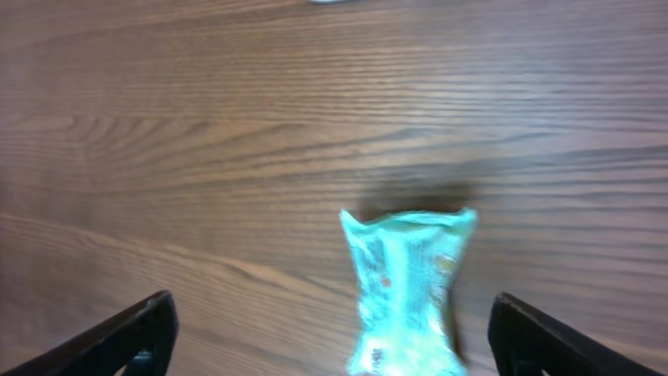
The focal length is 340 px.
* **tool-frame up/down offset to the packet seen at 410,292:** Down: 3.1 inches.
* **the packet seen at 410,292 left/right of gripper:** Right.
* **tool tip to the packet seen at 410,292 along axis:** 3.7 inches.
